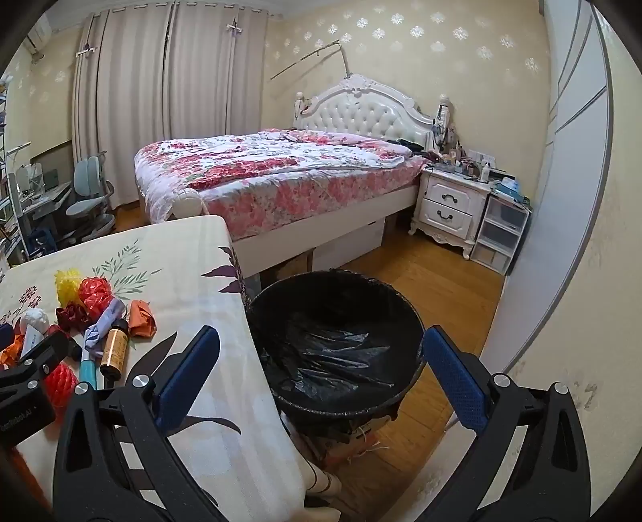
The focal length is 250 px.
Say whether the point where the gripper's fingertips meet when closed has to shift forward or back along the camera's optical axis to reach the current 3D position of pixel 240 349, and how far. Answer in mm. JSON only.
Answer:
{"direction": "forward", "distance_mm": 97}

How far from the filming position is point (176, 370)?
68mm

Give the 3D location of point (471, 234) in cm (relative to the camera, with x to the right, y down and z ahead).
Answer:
(108.3, -18.1, 156.1)

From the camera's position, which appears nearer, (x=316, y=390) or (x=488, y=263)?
(x=316, y=390)

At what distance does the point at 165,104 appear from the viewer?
199.8 cm

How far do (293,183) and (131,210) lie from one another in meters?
2.481

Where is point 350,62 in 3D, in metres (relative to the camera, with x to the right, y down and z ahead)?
(0.312, -2.145, 2.064)

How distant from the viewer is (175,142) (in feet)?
5.605

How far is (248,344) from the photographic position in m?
0.234

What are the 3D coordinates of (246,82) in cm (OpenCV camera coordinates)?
(-100.4, -235.4, 257.9)

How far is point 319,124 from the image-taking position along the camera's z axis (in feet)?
8.431

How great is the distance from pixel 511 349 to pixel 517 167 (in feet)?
5.751

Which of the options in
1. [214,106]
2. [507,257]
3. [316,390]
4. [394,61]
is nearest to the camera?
[316,390]

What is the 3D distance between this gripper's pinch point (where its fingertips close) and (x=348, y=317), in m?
0.351

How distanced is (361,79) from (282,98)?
1.365 metres

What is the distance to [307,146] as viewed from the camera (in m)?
1.533

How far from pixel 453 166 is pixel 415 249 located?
0.751 meters

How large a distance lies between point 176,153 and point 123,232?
4.182 ft

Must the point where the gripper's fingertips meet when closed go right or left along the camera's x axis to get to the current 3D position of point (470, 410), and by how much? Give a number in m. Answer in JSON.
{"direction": "right", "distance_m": 0.049}

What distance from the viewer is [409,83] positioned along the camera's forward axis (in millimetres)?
1782

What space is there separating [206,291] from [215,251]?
100 mm

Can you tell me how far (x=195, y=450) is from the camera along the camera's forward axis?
0.128 metres

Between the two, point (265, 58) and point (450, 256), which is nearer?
point (450, 256)

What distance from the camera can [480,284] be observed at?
138.7 cm

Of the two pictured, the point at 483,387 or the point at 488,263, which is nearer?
the point at 483,387

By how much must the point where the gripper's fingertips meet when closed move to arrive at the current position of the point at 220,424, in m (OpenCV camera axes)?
(-0.083, 0.096, 0.026)

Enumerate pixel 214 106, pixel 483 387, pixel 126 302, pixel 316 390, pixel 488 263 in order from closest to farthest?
pixel 483 387, pixel 126 302, pixel 316 390, pixel 488 263, pixel 214 106
